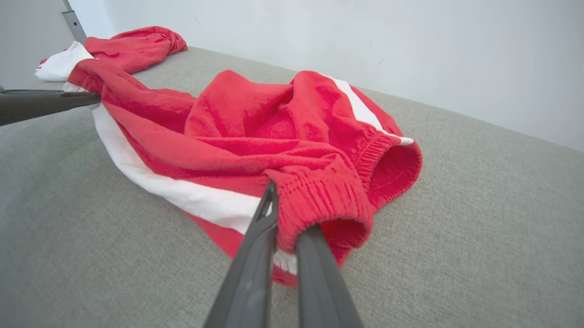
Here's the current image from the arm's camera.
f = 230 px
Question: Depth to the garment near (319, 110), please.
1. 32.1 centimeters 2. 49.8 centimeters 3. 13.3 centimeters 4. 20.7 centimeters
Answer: 4

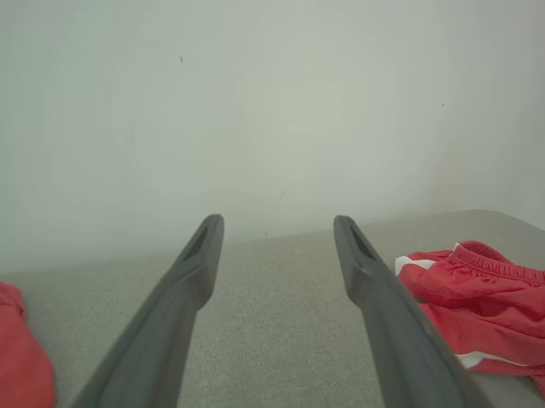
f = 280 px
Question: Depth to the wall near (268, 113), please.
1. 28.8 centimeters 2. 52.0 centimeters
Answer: 2

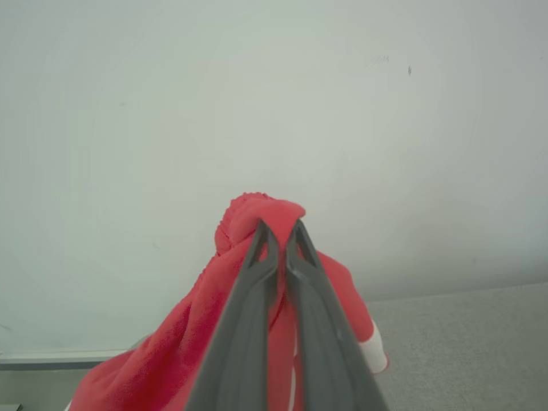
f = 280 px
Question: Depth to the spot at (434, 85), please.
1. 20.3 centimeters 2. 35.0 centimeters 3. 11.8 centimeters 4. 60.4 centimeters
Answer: 2

